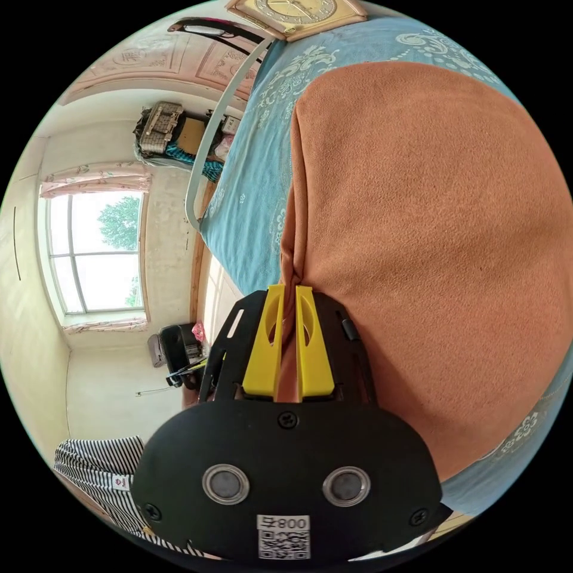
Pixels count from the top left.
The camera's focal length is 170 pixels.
Q: The spot at pixel <149, 347> is how far from the camera? Give it in cm. Just the number.
A: 294
Q: How much farther off is the spot at pixel <183, 226> than the spot at pixel <169, 199>? Give it in cm. Just the number.
A: 41
Q: distance from camera to the spot at pixel <180, 299>? Give it in cm. Just the number.
A: 317
Q: Between the spot at pixel <227, 287> and the spot at pixel <200, 287>, which is nearer the lens?
A: spot at pixel <227, 287>
Q: Range to the spot at pixel <227, 146>? Give it in cm. Just the number.
A: 143
Q: Determine the distance from the spot at pixel <227, 146> to the spot at pixel <180, 299>. Give it in cm. Just the number.
A: 302
